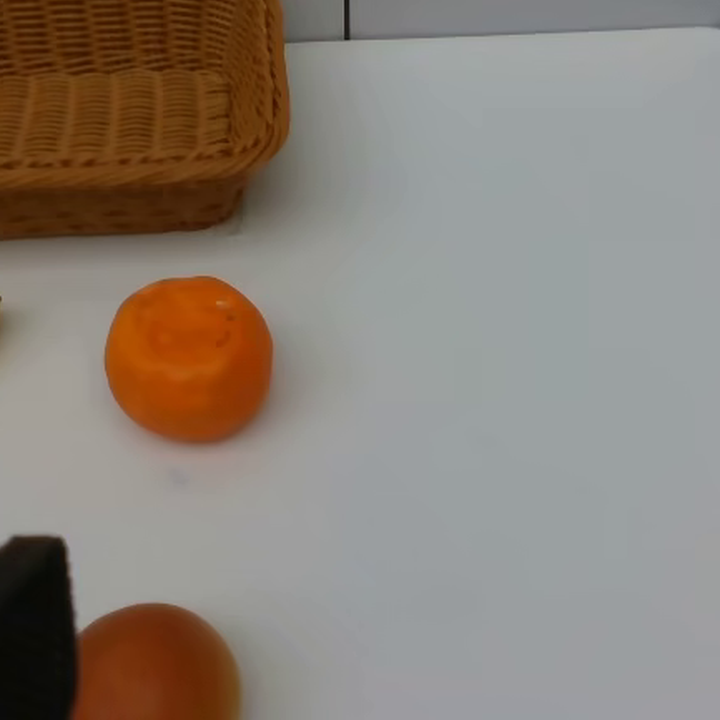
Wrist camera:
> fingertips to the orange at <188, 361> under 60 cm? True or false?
true
